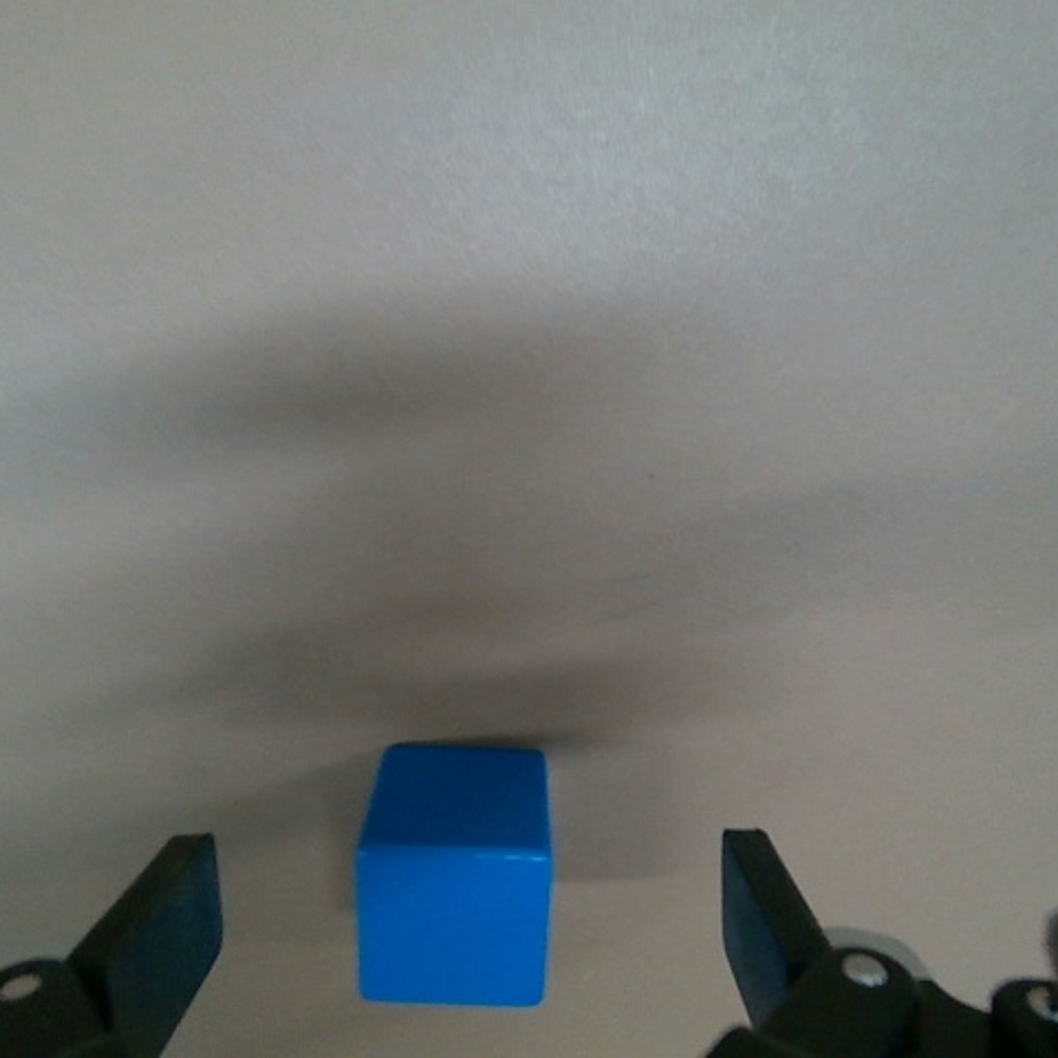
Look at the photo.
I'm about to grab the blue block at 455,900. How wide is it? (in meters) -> 0.050 meters
